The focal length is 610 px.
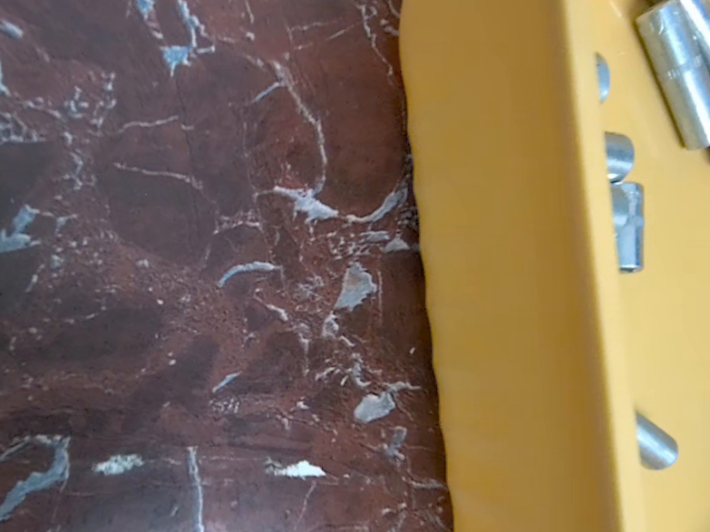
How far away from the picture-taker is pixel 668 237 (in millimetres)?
241

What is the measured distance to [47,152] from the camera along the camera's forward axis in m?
0.134

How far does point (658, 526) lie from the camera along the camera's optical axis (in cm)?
22.8

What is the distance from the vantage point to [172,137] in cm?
15.2

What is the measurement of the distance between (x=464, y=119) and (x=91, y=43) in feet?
0.300

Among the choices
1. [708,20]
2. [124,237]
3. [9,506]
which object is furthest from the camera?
[708,20]

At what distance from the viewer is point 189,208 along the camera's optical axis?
15.2 cm

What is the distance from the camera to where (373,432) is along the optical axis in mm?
175

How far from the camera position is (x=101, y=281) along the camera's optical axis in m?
0.138

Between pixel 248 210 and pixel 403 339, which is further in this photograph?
pixel 403 339

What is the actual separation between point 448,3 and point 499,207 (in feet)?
0.161

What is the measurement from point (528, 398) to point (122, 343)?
0.302 ft

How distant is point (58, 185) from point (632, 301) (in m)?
0.185

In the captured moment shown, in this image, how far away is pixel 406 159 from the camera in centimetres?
19.1

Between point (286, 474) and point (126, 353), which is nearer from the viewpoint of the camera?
point (126, 353)

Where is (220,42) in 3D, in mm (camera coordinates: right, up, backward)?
(-36, 55, -162)

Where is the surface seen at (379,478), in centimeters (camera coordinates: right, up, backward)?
(0.6, -5.6, -17.5)

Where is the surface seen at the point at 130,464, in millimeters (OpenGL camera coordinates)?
(-54, -45, -137)

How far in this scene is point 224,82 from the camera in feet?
0.529

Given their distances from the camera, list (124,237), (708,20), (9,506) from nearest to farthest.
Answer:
(9,506)
(124,237)
(708,20)

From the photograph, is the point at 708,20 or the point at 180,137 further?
the point at 708,20

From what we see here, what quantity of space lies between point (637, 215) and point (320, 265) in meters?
0.099

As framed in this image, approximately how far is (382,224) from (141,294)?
73 millimetres
